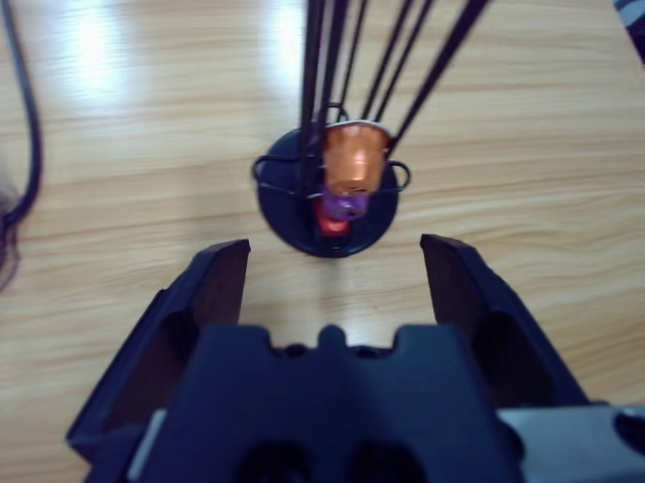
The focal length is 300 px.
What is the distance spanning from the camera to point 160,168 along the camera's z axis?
224 mm

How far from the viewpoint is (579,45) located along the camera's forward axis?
0.319 metres

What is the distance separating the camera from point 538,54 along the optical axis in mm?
305

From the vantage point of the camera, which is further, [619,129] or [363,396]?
[619,129]

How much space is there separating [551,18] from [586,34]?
0.149 ft

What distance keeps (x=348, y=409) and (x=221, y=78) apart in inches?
11.12

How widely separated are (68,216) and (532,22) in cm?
47.6

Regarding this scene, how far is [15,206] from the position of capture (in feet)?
0.661

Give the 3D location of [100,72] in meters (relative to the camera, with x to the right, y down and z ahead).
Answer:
(-0.186, -0.148, 0.236)

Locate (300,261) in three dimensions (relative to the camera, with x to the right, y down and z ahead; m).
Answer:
(-0.023, 0.004, 0.222)

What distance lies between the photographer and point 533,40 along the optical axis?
31.0 centimetres

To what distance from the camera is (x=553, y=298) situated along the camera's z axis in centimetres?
24.3

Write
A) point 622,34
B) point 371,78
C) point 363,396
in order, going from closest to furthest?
point 363,396 → point 371,78 → point 622,34

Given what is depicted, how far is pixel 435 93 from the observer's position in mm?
275

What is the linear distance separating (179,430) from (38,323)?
8.79 inches

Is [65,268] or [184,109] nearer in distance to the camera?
[65,268]

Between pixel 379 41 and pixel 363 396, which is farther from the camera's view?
pixel 379 41

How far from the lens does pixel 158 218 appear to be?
215 millimetres

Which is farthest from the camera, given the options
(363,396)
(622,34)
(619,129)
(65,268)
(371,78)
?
(622,34)

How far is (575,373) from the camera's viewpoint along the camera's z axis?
0.230 metres

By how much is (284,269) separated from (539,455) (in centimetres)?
18.9

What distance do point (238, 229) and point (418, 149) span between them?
166mm

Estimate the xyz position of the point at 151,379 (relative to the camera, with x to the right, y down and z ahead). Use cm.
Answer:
(-4.2, 2.9, 6.9)
